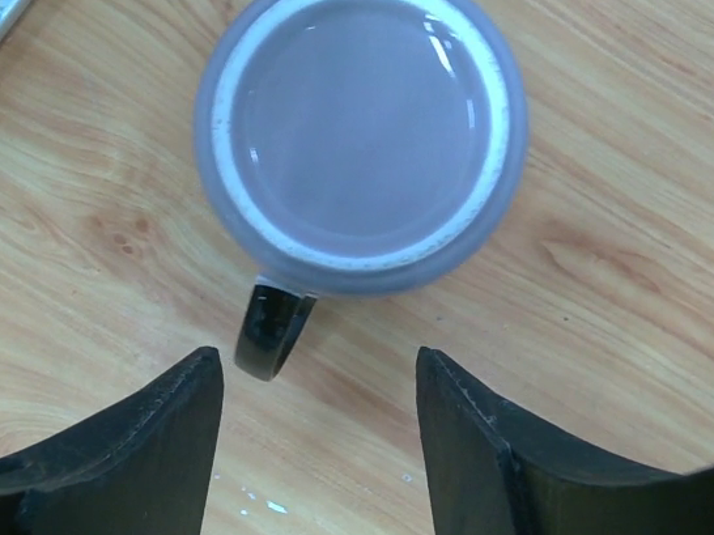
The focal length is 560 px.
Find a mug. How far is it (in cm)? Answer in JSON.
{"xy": [360, 113], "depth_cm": 13.2}
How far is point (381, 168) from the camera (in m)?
0.133
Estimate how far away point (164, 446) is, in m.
0.095
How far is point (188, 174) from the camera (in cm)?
22.2
